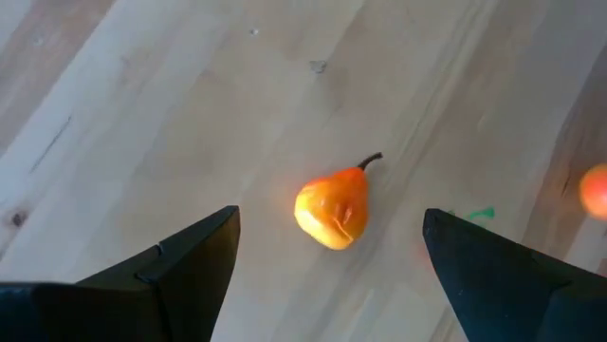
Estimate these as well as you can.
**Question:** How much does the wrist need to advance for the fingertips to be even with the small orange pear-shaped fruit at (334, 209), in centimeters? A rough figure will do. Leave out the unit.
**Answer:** 1

